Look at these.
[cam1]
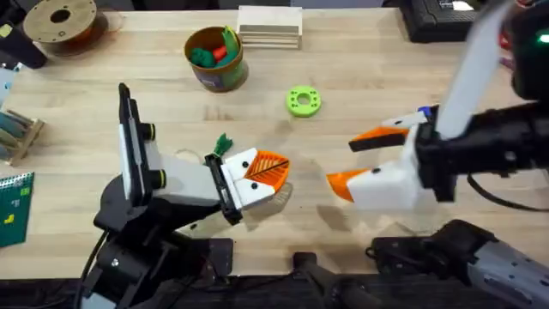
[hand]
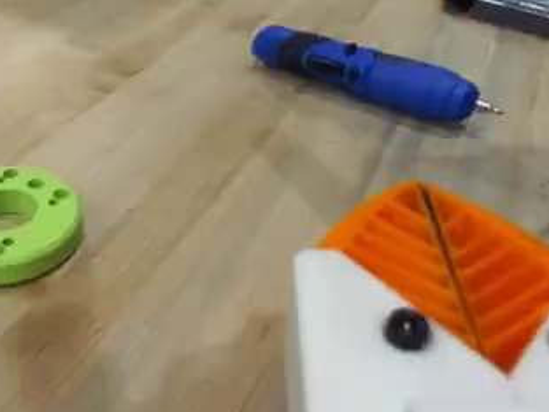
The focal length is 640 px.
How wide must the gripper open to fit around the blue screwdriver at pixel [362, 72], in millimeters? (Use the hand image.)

45 millimeters

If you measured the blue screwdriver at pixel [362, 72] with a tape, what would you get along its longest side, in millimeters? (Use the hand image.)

234 millimeters

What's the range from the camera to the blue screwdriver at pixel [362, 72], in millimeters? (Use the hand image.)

551 millimeters

